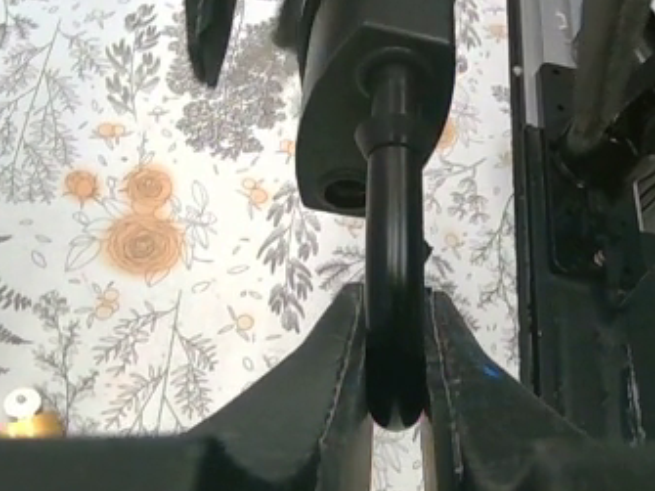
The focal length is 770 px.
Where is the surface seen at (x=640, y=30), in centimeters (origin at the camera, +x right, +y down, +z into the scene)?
(6.6, -4.5, 15.4)

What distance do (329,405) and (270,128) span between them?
1.482 feet

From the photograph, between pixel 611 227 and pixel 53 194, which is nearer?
pixel 53 194

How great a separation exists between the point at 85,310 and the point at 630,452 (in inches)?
16.94

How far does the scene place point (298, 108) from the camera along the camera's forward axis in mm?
541

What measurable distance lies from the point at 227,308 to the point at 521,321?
184 mm

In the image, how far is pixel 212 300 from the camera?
1.488 ft

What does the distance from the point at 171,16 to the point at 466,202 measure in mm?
254

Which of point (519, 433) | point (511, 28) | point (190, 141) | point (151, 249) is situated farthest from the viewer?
point (511, 28)

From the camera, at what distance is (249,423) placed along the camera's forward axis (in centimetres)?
8.4

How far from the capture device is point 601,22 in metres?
0.159

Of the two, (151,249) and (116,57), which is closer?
(151,249)

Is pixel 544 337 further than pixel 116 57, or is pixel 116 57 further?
pixel 116 57

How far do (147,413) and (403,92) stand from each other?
1.080 feet

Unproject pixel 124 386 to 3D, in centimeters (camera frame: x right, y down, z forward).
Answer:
(-10.6, 7.4, 41.9)

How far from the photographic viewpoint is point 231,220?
484 millimetres

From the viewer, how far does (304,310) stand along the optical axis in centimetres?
46.0

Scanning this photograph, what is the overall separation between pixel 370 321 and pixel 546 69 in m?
0.538

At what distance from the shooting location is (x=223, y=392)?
42.6 centimetres

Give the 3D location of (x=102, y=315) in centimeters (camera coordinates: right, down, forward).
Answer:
(-12.2, 3.8, 43.7)

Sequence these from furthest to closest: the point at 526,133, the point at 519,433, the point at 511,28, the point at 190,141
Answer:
the point at 511,28 → the point at 526,133 → the point at 190,141 → the point at 519,433

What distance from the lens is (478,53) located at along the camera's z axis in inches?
23.88

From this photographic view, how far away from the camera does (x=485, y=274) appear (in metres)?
0.495
